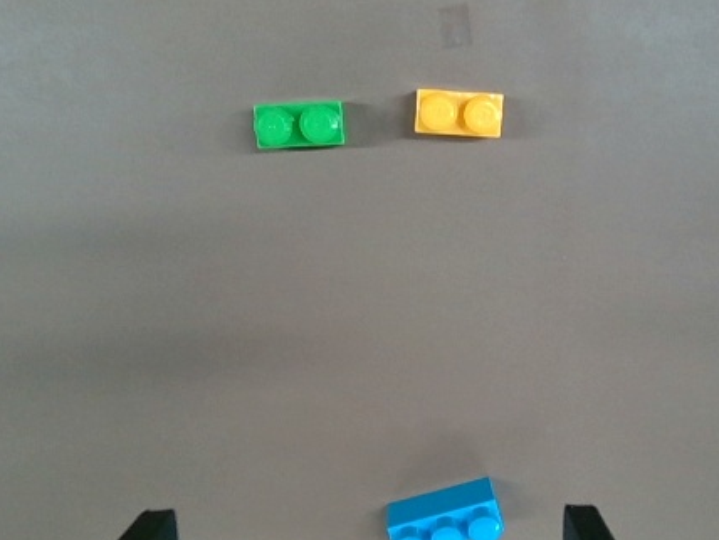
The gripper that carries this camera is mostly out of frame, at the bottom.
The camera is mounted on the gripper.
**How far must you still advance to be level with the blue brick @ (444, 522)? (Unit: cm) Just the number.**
35.9

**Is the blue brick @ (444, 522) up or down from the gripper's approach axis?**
down

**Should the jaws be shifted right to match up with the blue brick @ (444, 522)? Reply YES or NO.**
YES.

